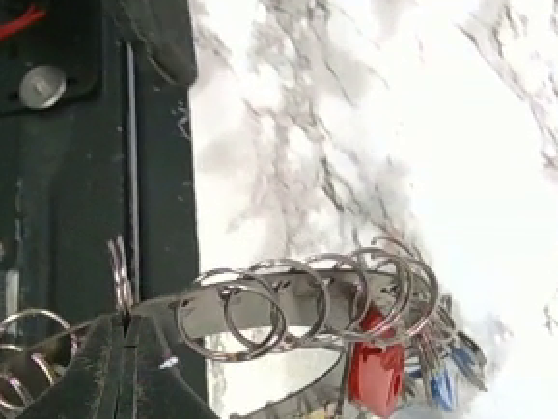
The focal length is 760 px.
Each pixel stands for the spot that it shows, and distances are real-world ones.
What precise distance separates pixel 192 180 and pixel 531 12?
0.18 metres

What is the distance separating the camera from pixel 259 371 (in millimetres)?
343

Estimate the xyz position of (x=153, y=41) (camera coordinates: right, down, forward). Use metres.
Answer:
(-0.016, -0.022, 0.099)

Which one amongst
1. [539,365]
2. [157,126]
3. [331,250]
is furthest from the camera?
[157,126]

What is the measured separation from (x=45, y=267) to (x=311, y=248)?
140 millimetres

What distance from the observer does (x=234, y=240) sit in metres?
0.37

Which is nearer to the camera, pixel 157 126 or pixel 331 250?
pixel 331 250

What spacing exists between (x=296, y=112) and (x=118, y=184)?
10.0 centimetres

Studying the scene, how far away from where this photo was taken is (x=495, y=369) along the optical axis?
0.32m

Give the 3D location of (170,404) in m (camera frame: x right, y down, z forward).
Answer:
(-0.014, 0.025, 0.095)

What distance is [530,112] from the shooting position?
1.202ft

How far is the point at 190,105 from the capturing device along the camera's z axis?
411mm

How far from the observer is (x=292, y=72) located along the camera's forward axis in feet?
1.32

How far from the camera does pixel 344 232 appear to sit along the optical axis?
0.36m

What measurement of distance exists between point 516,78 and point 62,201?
0.23 m

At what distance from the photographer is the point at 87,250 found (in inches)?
15.21

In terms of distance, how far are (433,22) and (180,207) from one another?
157 millimetres

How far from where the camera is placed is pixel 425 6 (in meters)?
0.40

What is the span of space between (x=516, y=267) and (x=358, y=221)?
0.231 ft

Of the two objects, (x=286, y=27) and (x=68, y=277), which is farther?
(x=286, y=27)

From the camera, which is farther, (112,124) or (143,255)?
(112,124)

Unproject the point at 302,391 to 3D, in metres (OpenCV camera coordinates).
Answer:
(0.009, 0.074, 0.313)

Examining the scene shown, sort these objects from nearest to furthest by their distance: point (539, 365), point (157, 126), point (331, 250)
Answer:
point (539, 365) < point (331, 250) < point (157, 126)
